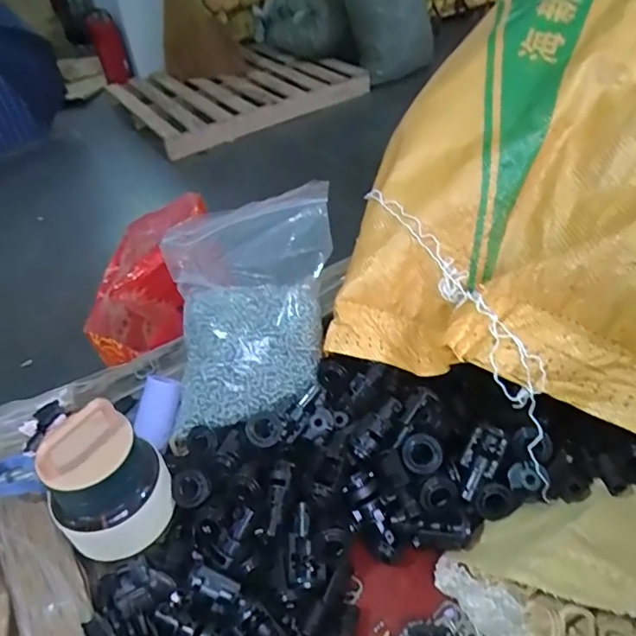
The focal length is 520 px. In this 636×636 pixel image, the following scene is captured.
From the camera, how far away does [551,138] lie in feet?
1.385

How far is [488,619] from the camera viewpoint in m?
0.337

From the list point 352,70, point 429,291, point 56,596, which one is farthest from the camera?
point 352,70

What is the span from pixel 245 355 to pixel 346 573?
0.173 m

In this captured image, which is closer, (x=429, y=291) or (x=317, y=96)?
(x=429, y=291)

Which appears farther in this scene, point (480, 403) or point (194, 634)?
point (480, 403)

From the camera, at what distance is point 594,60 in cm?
41.0

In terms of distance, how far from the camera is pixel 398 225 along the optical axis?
426mm

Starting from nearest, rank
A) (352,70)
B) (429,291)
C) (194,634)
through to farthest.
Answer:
1. (194,634)
2. (429,291)
3. (352,70)

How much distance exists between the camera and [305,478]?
14.98 inches

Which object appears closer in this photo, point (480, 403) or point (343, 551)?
point (343, 551)

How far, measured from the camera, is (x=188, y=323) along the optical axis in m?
0.435

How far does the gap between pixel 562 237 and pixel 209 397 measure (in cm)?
30.6

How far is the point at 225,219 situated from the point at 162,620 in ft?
0.932

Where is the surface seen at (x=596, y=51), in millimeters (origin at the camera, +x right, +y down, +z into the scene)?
(222, -212, 412)

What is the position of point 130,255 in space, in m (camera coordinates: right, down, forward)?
(-0.278, -0.093, 0.769)

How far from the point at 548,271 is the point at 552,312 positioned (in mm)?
29

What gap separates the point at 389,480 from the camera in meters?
0.363

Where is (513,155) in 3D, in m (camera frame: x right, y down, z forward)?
(0.158, -0.130, 0.416)

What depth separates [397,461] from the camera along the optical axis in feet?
1.207

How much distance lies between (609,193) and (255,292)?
283 mm

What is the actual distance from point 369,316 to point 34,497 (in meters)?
0.303

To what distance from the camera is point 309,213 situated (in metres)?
0.467
